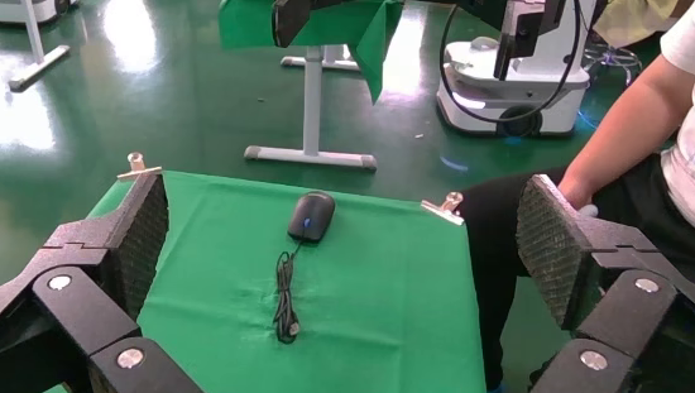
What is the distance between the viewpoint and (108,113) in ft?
7.441

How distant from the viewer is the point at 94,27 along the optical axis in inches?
117.51

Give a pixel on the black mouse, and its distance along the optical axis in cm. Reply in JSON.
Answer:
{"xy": [312, 217], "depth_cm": 80.5}

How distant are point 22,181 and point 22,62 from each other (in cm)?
106.3

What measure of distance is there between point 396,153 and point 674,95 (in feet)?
4.753

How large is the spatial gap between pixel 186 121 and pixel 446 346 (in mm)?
1840

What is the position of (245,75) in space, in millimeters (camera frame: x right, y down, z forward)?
(-502, -596, 2640)

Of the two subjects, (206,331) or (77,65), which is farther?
(77,65)

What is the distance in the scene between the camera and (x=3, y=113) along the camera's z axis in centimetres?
219.2

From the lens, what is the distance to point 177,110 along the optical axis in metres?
2.330

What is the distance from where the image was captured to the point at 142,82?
2.499 meters

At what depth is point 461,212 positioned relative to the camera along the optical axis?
2.913 ft

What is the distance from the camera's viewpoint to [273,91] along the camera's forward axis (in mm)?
2534

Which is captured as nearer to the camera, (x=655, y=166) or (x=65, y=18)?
(x=655, y=166)

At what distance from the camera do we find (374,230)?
834mm

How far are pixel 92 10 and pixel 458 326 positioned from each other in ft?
10.776

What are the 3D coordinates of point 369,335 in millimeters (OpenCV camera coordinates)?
(25, 167, 680)

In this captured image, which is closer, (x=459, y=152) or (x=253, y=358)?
(x=253, y=358)
